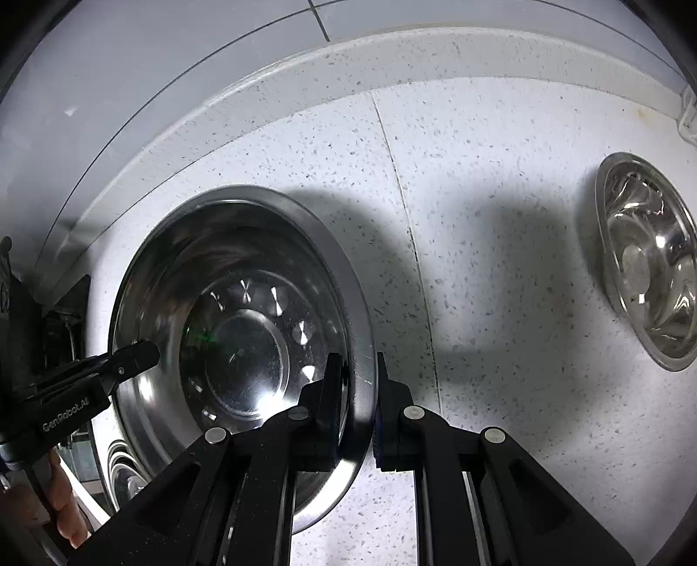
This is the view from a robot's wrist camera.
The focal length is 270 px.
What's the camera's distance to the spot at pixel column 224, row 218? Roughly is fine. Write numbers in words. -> thirteen centimetres
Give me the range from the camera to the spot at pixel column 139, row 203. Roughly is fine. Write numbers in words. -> twenty-nine centimetres
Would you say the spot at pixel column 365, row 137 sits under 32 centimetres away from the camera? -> yes
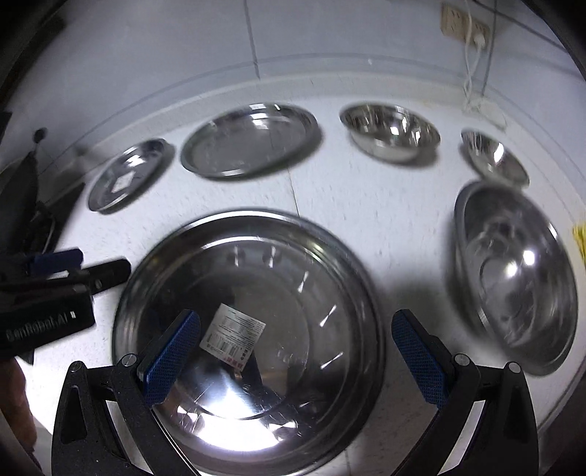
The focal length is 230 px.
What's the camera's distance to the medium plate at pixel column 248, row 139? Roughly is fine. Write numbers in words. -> thirty-one centimetres
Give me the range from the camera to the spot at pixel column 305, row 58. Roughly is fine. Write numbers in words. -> thirty-one centimetres
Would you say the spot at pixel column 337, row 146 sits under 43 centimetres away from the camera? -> yes
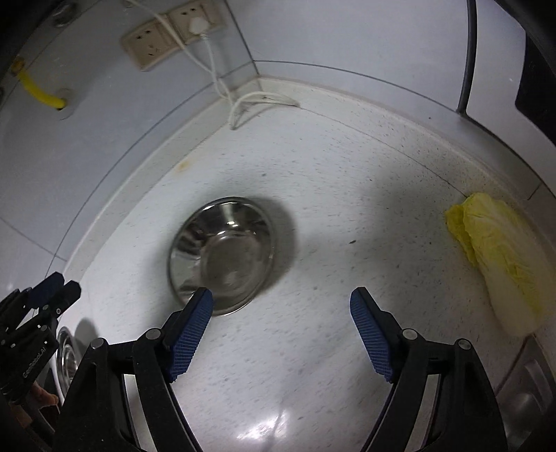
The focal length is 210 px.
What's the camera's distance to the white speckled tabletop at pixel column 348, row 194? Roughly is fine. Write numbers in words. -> twenty-two centimetres
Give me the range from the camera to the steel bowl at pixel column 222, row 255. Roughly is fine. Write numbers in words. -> twenty-four centimetres
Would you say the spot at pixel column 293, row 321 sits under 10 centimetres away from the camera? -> no
